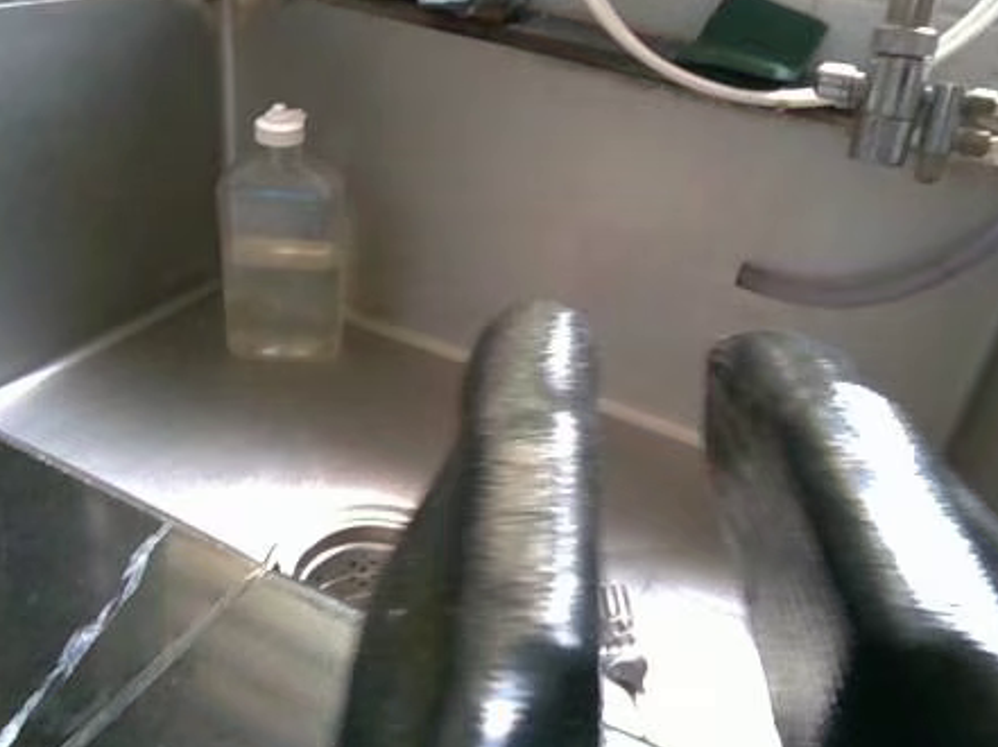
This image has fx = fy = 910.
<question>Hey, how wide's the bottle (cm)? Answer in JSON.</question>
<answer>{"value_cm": 8.2}</answer>
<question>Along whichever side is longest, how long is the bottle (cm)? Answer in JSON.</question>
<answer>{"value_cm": 17.3}</answer>
